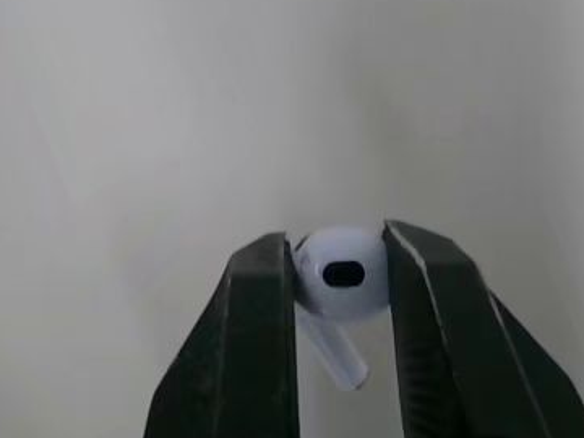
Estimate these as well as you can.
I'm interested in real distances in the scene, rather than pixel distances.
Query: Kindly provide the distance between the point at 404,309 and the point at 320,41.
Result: 6.2cm
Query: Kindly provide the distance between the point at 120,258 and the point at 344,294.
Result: 5.9cm
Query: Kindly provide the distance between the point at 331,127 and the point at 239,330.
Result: 6.7cm
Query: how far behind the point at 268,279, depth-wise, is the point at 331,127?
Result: 5.2cm
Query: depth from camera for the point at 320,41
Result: 12.5cm
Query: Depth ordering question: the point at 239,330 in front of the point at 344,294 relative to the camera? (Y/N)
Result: Y
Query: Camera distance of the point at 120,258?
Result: 13.5cm
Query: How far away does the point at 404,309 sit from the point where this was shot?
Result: 8.7cm
